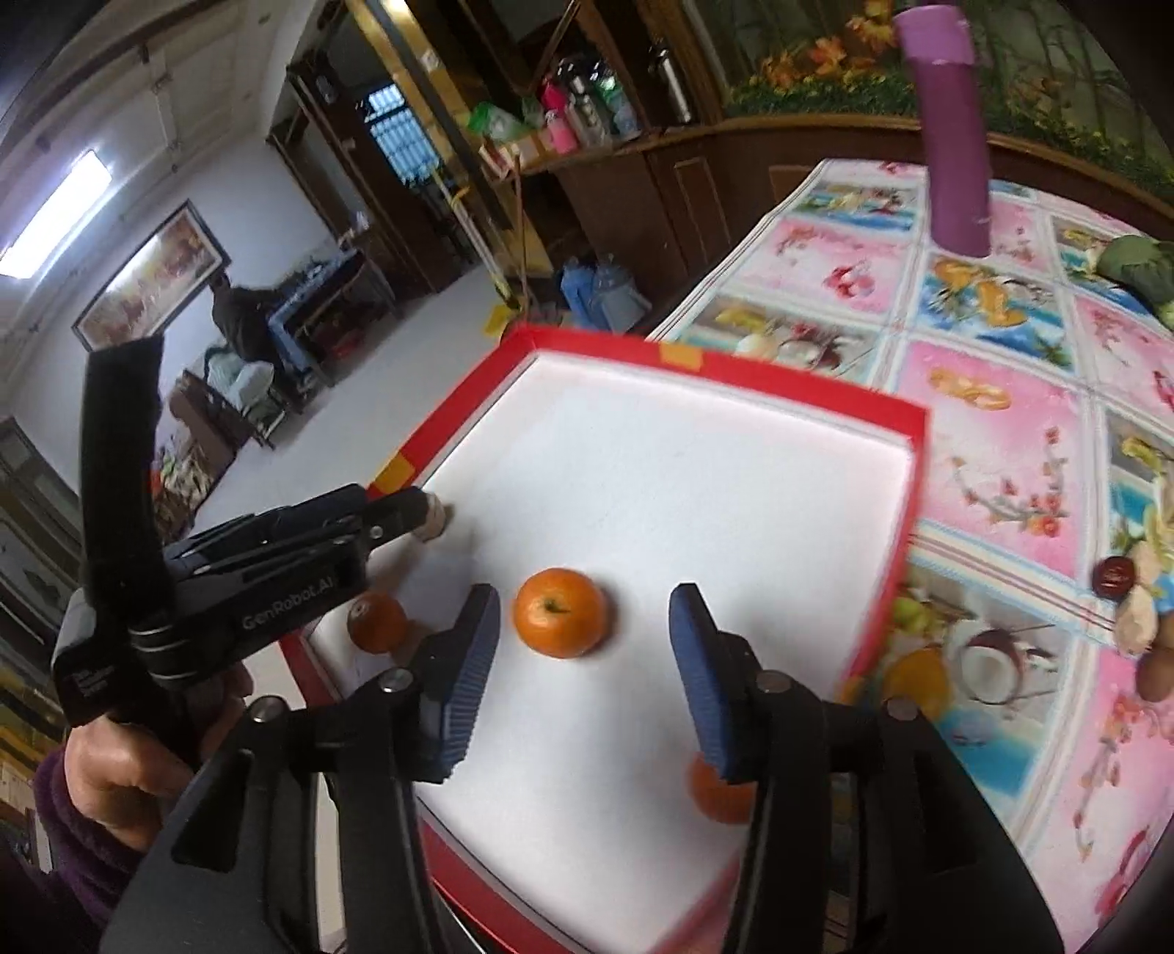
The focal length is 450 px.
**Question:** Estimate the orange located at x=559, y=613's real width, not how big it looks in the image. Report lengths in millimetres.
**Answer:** about 37 millimetres

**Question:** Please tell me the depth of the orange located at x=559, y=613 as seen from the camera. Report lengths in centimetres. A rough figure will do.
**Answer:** about 16 centimetres

